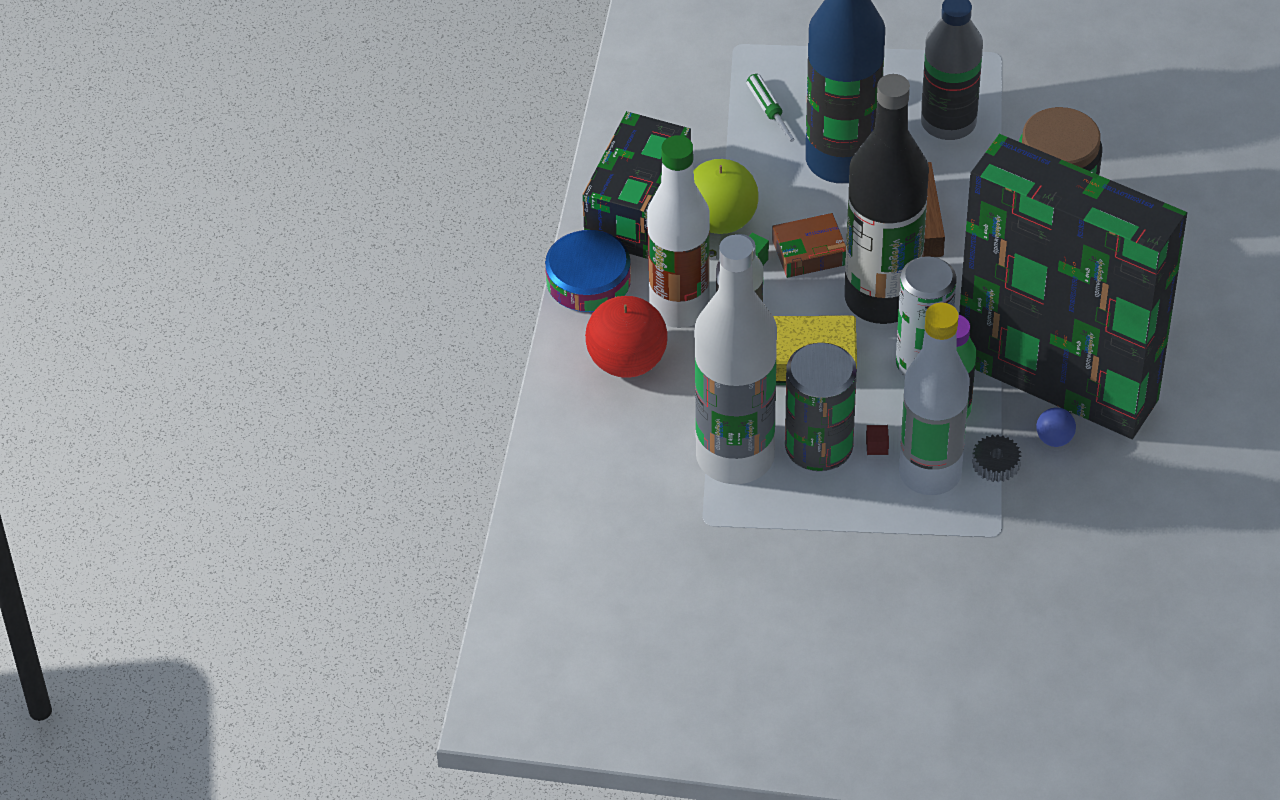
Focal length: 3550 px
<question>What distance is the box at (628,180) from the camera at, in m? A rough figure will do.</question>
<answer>3.5 metres.</answer>
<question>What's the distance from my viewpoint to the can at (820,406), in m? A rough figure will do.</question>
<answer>3.3 metres.</answer>
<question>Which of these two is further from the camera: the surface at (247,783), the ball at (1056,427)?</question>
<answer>The surface at (247,783).</answer>
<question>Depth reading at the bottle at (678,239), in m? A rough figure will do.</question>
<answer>3.4 metres.</answer>
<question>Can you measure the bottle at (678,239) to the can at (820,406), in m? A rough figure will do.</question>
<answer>0.2 metres.</answer>
